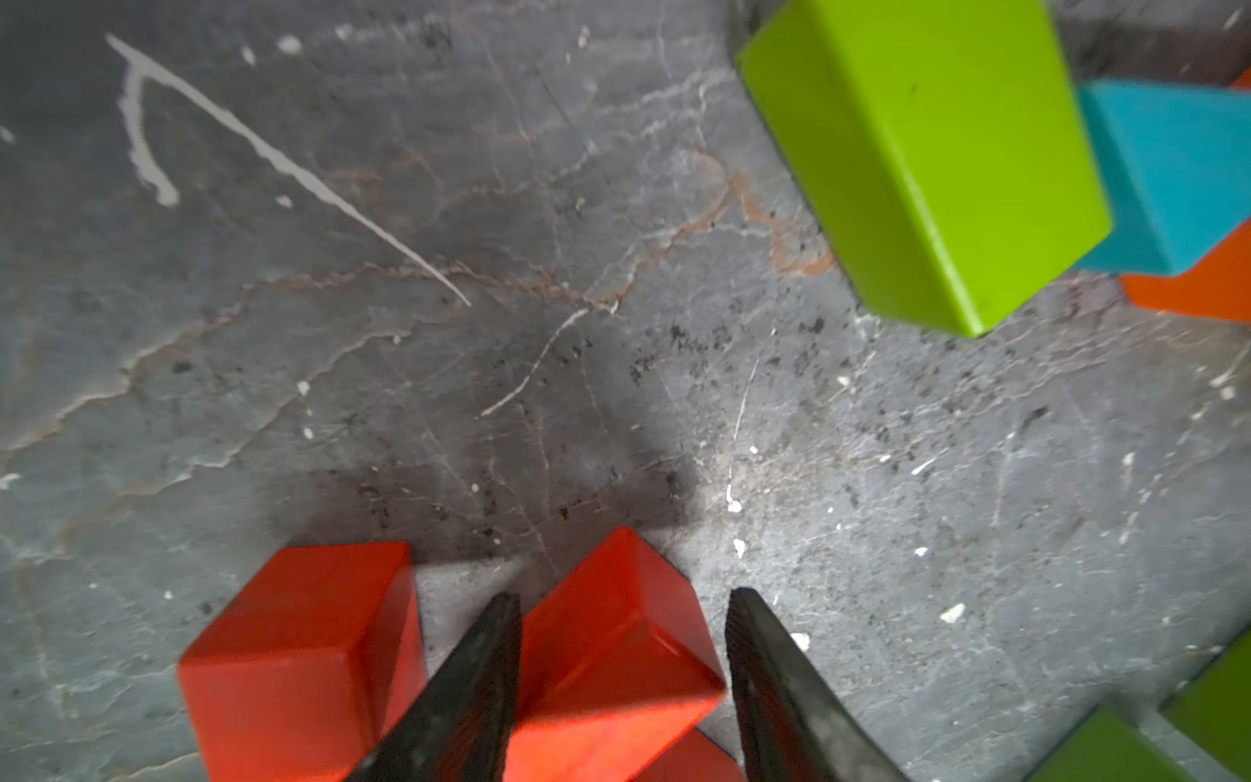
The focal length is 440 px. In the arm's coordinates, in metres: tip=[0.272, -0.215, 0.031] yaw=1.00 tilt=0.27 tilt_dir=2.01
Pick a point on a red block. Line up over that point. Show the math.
Red block: pixel (688, 756)
Spot straight below the gripper: (614, 564)
Gap right in the image ≈ 0.020 m
Gap up in the image ≈ -0.059 m
Image right, in the arm's axes = (cos(yaw), sin(yaw)) = (cos(1.00), sin(1.00)) = (0.540, 0.841)
Image up, in the arm's axes = (-sin(yaw), cos(yaw)) = (-0.841, 0.540)
Move = gap right × image right + gap up × image up = 0.020 × (0.540, 0.841) + (-0.059) × (-0.841, 0.540) = (0.060, -0.015) m
New position = tip + move = (0.272, -0.215) + (0.060, -0.015) = (0.332, -0.230) m
Length of the move = √(0.060² + (-0.015)²) = 0.062 m
Lined up before the move (within 0.02 m)? 0.062 ≥ 0.02, so no
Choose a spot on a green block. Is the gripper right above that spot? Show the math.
Green block: pixel (914, 99)
Spot straight below the gripper: (614, 564)
Gap right in the image ≈ 0.042 m
Gap up in the image ≈ 0.092 m
Image right, in the arm's axes = (cos(yaw), sin(yaw)) = (cos(1.00), sin(1.00)) = (0.540, 0.841)
Image up, in the arm's axes = (-sin(yaw), cos(yaw)) = (-0.841, 0.540)
Move = gap right × image right + gap up × image up = 0.042 × (0.540, 0.841) + 0.092 × (-0.841, 0.540) = (-0.055, 0.085) m
New position = tip + move = (0.272, -0.215) + (-0.055, 0.085) = (0.217, -0.130) m
Length of the move = √((-0.055)² + 0.085²) = 0.101 m
Lined up (within 0.02 m)? 0.101 ≥ 0.02, so no
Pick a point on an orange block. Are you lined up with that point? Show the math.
Orange block: pixel (301, 674)
Spot straight below the gripper: (614, 564)
Gap right in the image ≈ -0.058 m
Gap up in the image ≈ 0.005 m (measured in the arm's xy plane; from this camera angle, the point appears below the landing spot)
Image right, in the arm's axes = (cos(yaw), sin(yaw)) = (cos(1.00), sin(1.00)) = (0.540, 0.841)
Image up, in the arm's axes = (-sin(yaw), cos(yaw)) = (-0.841, 0.540)
Move = gap right × image right + gap up × image up = -0.058 × (0.540, 0.841) + 0.005 × (-0.841, 0.540) = (-0.036, -0.046) m
New position = tip + move = (0.272, -0.215) + (-0.036, -0.046) = (0.236, -0.261) m
Length of the move = √((-0.036)² + (-0.046)²) = 0.058 m
Lined up (within 0.02 m)? 0.058 ≥ 0.02, so no
